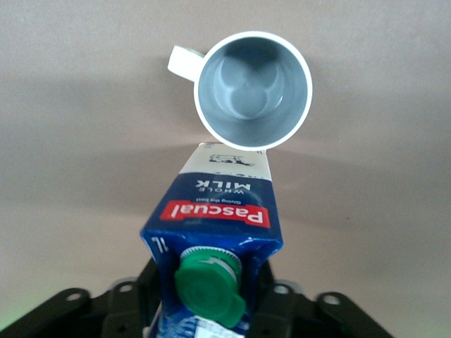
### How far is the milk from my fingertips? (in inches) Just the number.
2.2

